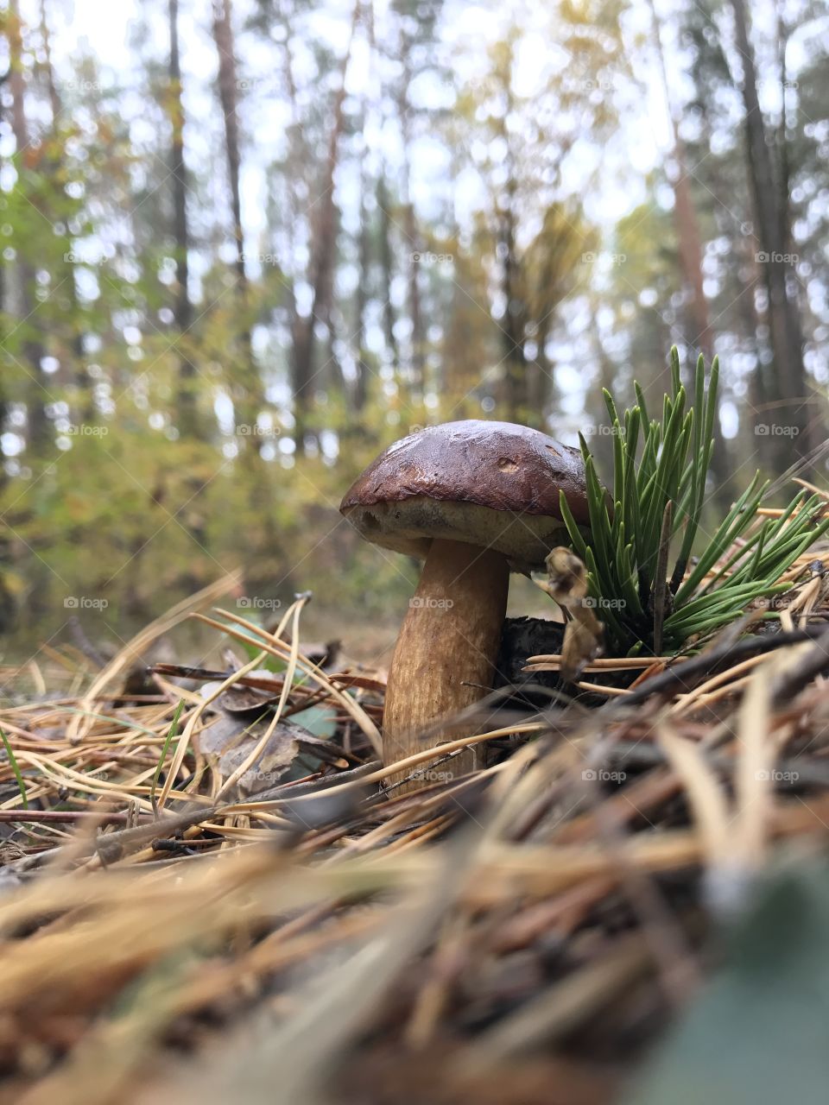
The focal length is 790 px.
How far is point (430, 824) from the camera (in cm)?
13.9
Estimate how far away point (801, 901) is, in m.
0.081
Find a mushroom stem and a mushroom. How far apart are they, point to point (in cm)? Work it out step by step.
Mushroom stem: at (445, 651), depth ≈ 20.4 cm
Mushroom: at (463, 556), depth ≈ 20.9 cm
Difference in the image plane ≈ 2.5 cm
Depth difference = 20.9 − 20.4 = 0.5 cm
Straight-line distance = √(difference in the image plane² + depth difference²) = √(2.5² + 0.5²) = 2.5 cm
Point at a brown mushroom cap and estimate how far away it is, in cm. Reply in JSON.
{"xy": [470, 490], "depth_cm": 17.7}
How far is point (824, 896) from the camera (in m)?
0.082
